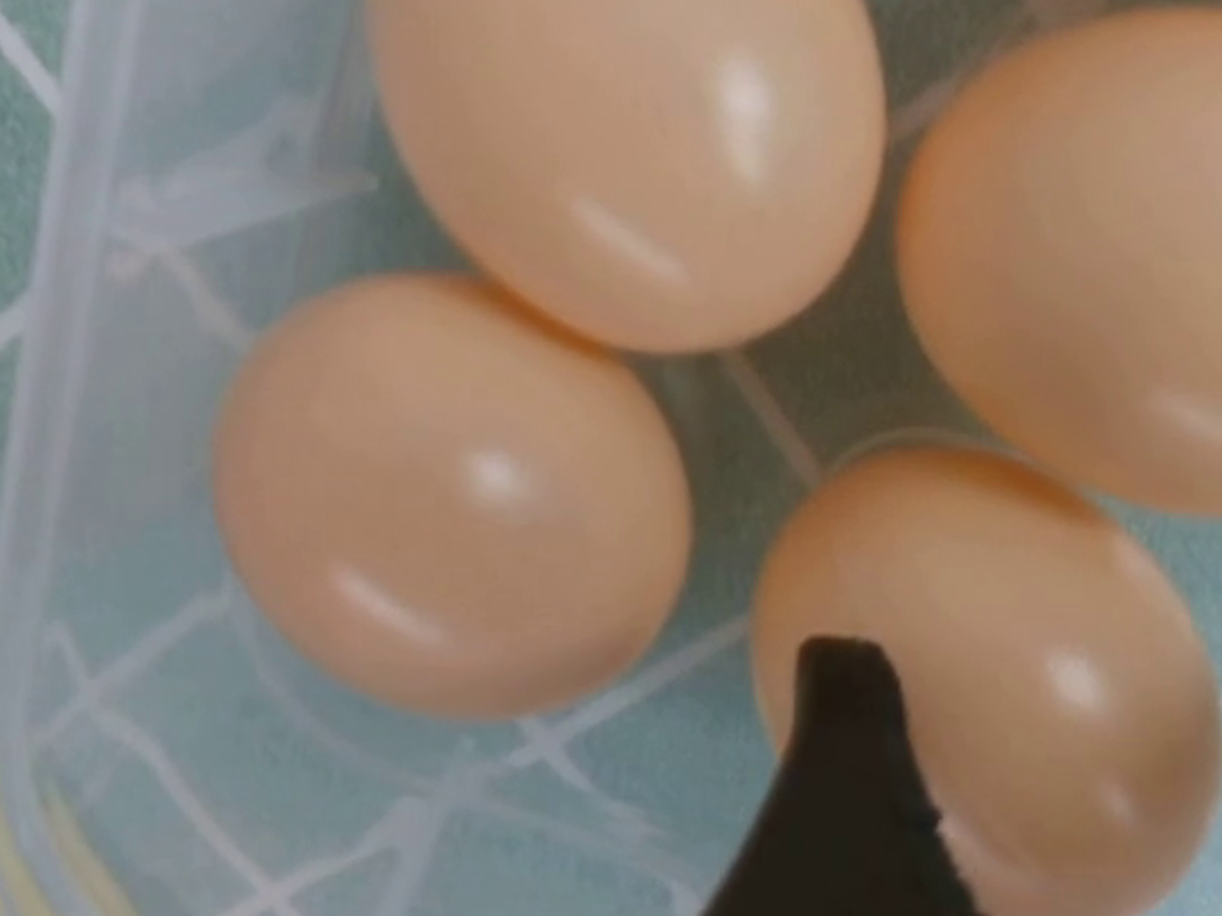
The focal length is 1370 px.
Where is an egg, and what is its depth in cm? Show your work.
Pixel: (993, 692)
Endpoints: (797, 513), (1198, 844)
Size in pixels = √((1198 - 797)² + (844 - 513)²) = 520 px
Physical size ≈ 4.9 cm
Depth = focal length × physical size / size in pixels = 1370 × 4.9 / 520 = 12.9 cm
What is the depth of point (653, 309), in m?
0.114
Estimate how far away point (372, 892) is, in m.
0.191
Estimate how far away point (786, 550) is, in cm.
13.7
